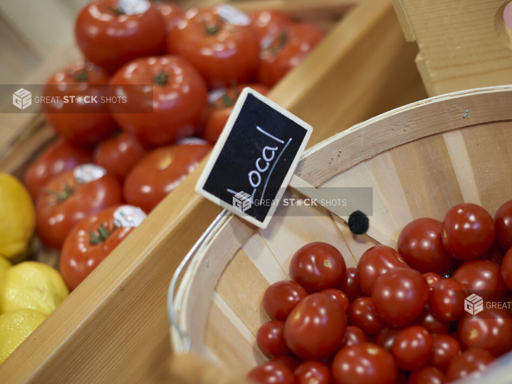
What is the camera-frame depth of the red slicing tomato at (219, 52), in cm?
60.2
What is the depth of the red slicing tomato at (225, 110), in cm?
59.3
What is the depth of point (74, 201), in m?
0.57
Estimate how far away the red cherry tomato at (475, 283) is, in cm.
39.5
